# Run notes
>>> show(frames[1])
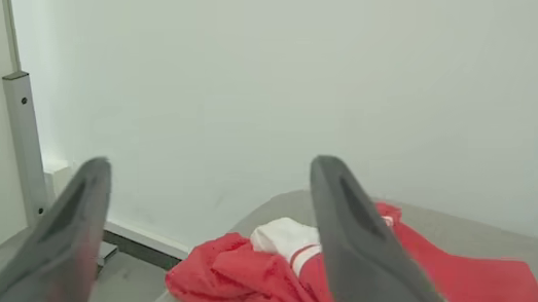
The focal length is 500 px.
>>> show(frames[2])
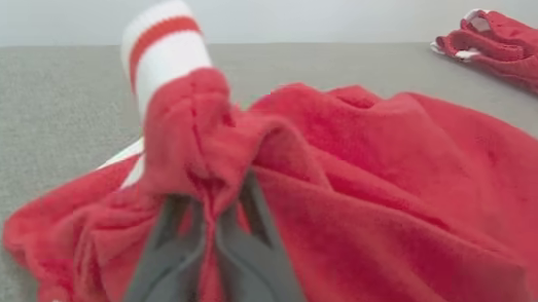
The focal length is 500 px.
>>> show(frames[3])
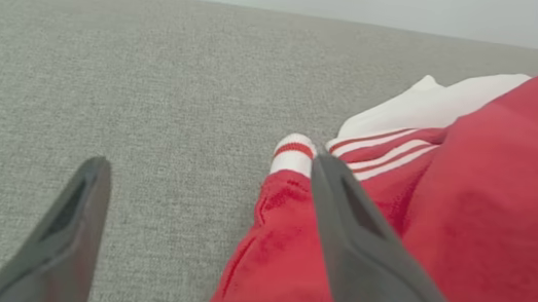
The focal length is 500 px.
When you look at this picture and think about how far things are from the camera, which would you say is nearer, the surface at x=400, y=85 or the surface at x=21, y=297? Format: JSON {"answer": "surface at x=21, y=297"}
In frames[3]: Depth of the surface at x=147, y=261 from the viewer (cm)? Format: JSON {"answer_cm": 18.6}
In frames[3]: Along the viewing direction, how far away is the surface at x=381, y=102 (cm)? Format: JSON {"answer_cm": 31.6}
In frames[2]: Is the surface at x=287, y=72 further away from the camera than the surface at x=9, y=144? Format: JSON {"answer": true}
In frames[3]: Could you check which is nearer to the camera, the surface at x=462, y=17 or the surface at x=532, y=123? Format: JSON {"answer": "surface at x=532, y=123"}
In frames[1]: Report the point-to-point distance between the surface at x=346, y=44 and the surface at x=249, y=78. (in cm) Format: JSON {"answer_cm": 14.9}
